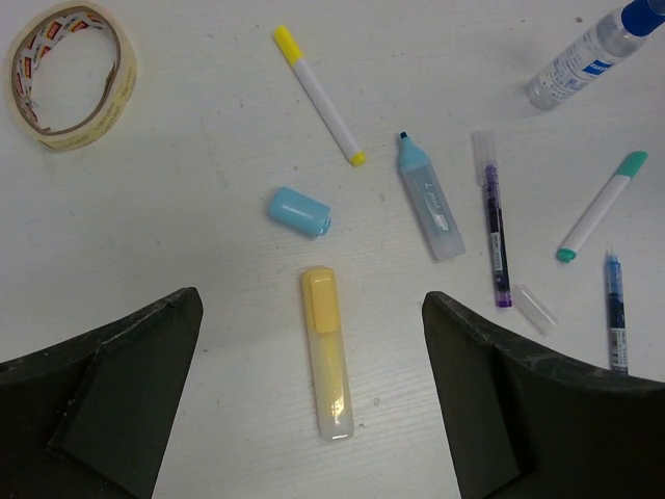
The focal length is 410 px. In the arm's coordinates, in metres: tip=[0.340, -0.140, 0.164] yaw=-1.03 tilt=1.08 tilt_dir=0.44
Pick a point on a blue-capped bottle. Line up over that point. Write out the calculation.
Blue-capped bottle: pixel (587, 54)
Going straight down, the gripper lands at: (283, 313)
Error right in the image ≈ 0.203 m
Error up in the image ≈ 0.178 m
Image right, in the arm's axes = (cos(yaw), sin(yaw)) = (cos(-1.03), sin(-1.03)) = (0.515, -0.857)
Image up, in the arm's axes = (-sin(yaw), cos(yaw)) = (0.857, 0.515)
Move = error right × image right + error up × image up = 0.203 × (0.515, -0.857) + 0.178 × (0.857, 0.515) = (0.257, -0.082) m
Goal = tip + move = (0.340, -0.140) + (0.257, -0.082) = (0.597, -0.222) m
Length of the move = √(0.257² + (-0.082)²) = 0.270 m
Lined up before moving (within 0.02 m)? 0.270 ≥ 0.02, so no
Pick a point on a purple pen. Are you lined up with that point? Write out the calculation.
Purple pen: pixel (494, 222)
Going straight down, the gripper lands at: (283, 313)
Error right in the image ≈ 0.162 m
Error up in the image ≈ 0.071 m
Image right, in the arm's axes = (cos(yaw), sin(yaw)) = (cos(-1.03), sin(-1.03)) = (0.515, -0.857)
Image up, in the arm's axes = (-sin(yaw), cos(yaw)) = (0.857, 0.515)
Move = error right × image right + error up × image up = 0.162 × (0.515, -0.857) + 0.071 × (0.857, 0.515) = (0.144, -0.102) m
Goal = tip + move = (0.340, -0.140) + (0.144, -0.102) = (0.484, -0.242) m
Length of the move = √(0.144² + (-0.102)²) = 0.176 m
Lined up (within 0.02 m)? 0.176 ≥ 0.02, so no
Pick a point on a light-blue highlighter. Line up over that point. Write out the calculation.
Light-blue highlighter: pixel (428, 201)
Going straight down, the gripper lands at: (283, 313)
Error right in the image ≈ 0.105 m
Error up in the image ≈ 0.084 m
Image right, in the arm's axes = (cos(yaw), sin(yaw)) = (cos(-1.03), sin(-1.03)) = (0.515, -0.857)
Image up, in the arm's axes = (-sin(yaw), cos(yaw)) = (0.857, 0.515)
Move = error right × image right + error up × image up = 0.105 × (0.515, -0.857) + 0.084 × (0.857, 0.515) = (0.126, -0.047) m
Goal = tip + move = (0.340, -0.140) + (0.126, -0.047) = (0.466, -0.187) m
Length of the move = √(0.126² + (-0.047)²) = 0.134 m
Lined up before moving (within 0.02 m)? 0.134 ≥ 0.02, so no
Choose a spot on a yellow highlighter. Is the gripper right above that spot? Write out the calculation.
Yellow highlighter: pixel (327, 352)
Going straight down, the gripper lands at: (283, 313)
Error right in the image ≈ 0.031 m
Error up in the image ≈ -0.027 m
Image right, in the arm's axes = (cos(yaw), sin(yaw)) = (cos(-1.03), sin(-1.03)) = (0.515, -0.857)
Image up, in the arm's axes = (-sin(yaw), cos(yaw)) = (0.857, 0.515)
Move = error right × image right + error up × image up = 0.031 × (0.515, -0.857) + (-0.027) × (0.857, 0.515) = (-0.007, -0.040) m
Goal = tip + move = (0.340, -0.140) + (-0.007, -0.040) = (0.333, -0.180) m
Length of the move = √((-0.007)² + (-0.040)²) = 0.041 m
Lined up (within 0.02 m)? 0.041 ≥ 0.02, so no
